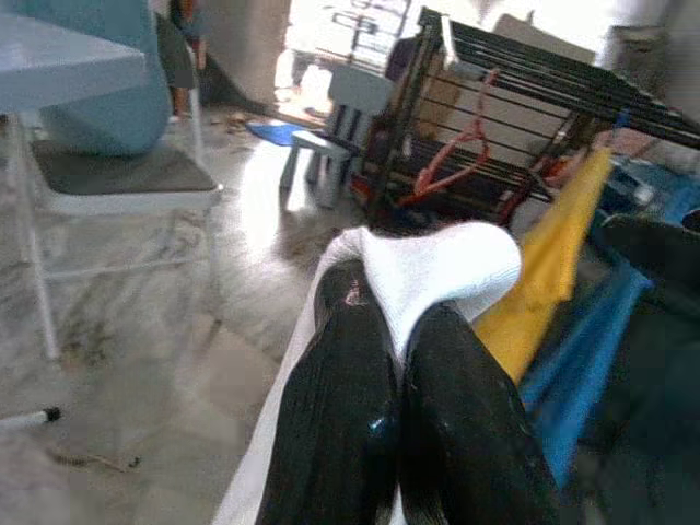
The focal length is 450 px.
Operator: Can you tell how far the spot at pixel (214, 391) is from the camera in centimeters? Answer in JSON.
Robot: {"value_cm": 106.8}
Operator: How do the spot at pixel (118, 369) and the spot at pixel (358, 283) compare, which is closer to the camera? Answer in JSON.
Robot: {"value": "spot at pixel (358, 283)"}
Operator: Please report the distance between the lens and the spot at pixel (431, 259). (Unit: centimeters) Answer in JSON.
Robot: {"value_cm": 8.4}
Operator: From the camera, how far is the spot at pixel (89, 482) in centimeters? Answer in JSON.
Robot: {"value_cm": 83.5}
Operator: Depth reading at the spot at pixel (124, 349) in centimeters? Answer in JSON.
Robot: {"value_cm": 109.4}
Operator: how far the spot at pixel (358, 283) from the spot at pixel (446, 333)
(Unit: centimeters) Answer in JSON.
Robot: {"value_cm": 1.9}
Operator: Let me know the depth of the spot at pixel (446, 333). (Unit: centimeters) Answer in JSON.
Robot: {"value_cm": 6.9}
